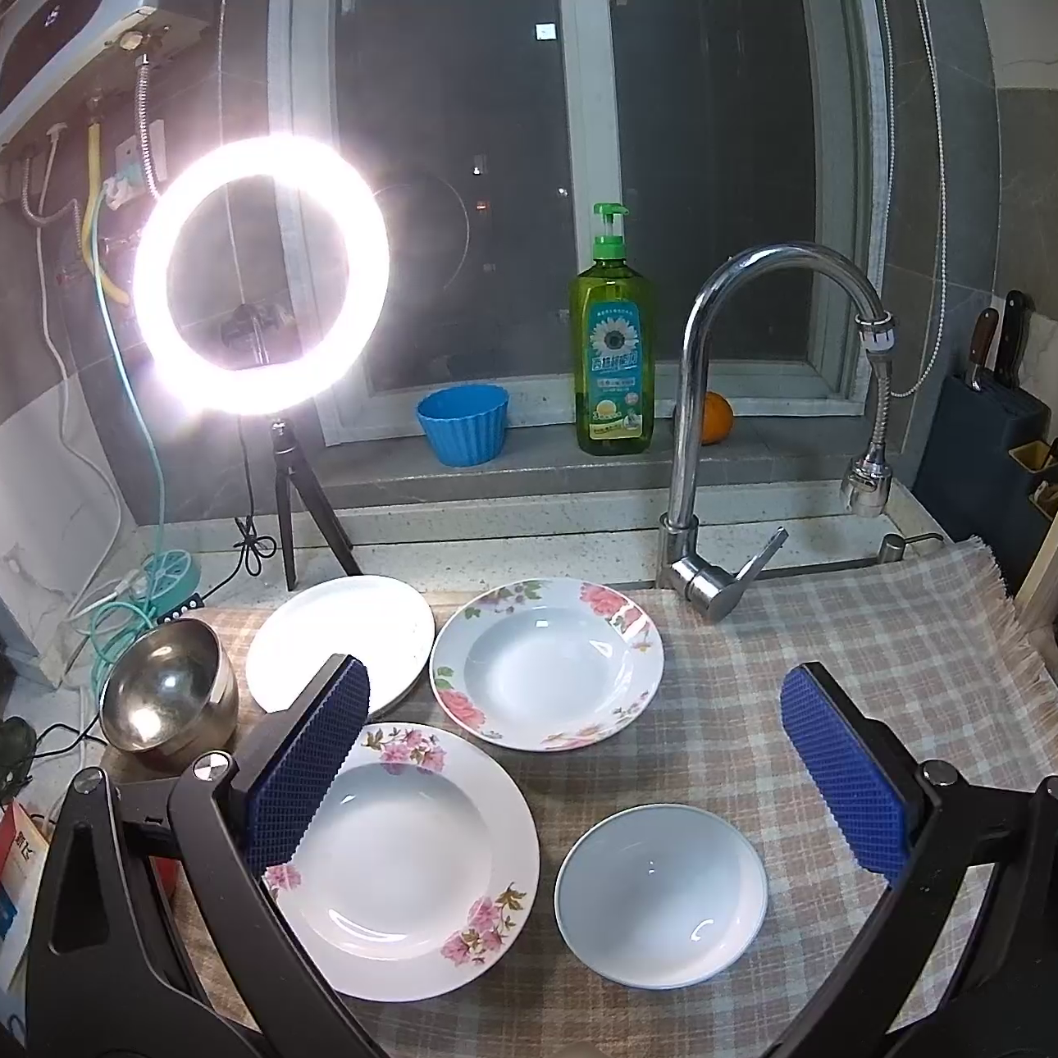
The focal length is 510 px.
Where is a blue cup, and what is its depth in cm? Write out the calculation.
Location: (462, 420)
Opposite edges: (424, 434), (506, 417)
Size in pixels = sqrt((506 - 424)**2 + (434 - 417)**2) = 84 px
True size ~ 9.6 cm
Distance from the camera = focal length * true size / size in pixels = 510 * 9.6 / 84 = 58.3 cm
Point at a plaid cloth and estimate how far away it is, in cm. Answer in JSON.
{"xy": [922, 642], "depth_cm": 38.3}
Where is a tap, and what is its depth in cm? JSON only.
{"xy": [708, 586], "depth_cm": 41.9}
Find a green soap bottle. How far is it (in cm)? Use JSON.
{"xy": [608, 298], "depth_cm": 48.2}
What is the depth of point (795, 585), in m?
0.47
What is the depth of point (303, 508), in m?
0.60
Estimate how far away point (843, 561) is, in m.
0.53
